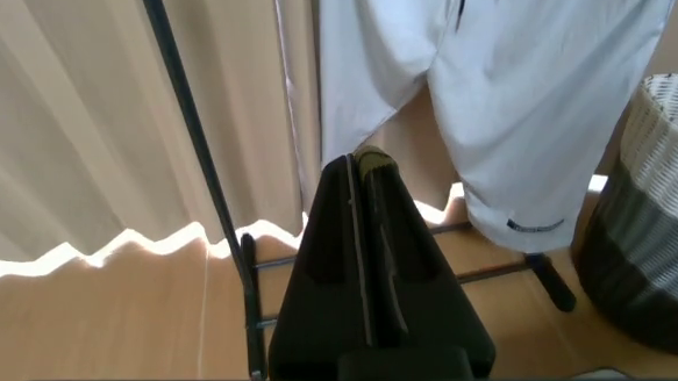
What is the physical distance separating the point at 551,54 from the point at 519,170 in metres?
0.209

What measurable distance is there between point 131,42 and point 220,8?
0.162 metres

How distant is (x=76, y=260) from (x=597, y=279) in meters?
1.368

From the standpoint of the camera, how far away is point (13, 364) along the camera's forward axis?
2.798ft

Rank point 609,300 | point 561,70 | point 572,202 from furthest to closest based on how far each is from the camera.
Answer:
1. point 609,300
2. point 572,202
3. point 561,70

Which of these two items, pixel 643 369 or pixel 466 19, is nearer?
pixel 466 19

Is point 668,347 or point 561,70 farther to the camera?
point 668,347

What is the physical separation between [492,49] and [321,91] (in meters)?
0.322

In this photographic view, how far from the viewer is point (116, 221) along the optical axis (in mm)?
1008

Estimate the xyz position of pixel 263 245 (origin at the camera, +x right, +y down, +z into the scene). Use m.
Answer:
(-0.218, 0.157, 1.075)

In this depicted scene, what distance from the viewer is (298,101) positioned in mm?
757

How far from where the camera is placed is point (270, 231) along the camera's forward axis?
1.093 metres

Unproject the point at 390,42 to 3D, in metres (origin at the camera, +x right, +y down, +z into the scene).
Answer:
(0.081, -0.239, 0.603)

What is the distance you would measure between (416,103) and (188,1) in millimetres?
489

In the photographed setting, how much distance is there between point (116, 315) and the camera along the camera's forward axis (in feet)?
3.053

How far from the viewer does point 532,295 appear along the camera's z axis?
959mm

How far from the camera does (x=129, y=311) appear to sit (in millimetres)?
935

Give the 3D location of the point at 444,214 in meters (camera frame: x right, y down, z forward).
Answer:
(0.313, 0.070, 1.136)

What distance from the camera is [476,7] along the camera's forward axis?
0.515 meters

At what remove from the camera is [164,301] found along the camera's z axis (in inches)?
37.52

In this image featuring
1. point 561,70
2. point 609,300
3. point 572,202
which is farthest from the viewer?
point 609,300

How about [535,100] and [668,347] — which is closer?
[535,100]

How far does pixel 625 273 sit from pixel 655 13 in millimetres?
613
